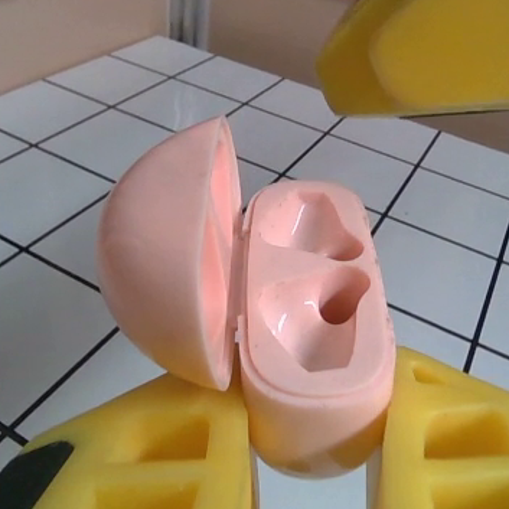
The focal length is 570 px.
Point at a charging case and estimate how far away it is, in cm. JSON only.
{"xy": [280, 280], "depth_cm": 8.2}
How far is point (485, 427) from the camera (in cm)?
6.9
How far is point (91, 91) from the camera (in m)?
0.605
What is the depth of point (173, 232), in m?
0.066
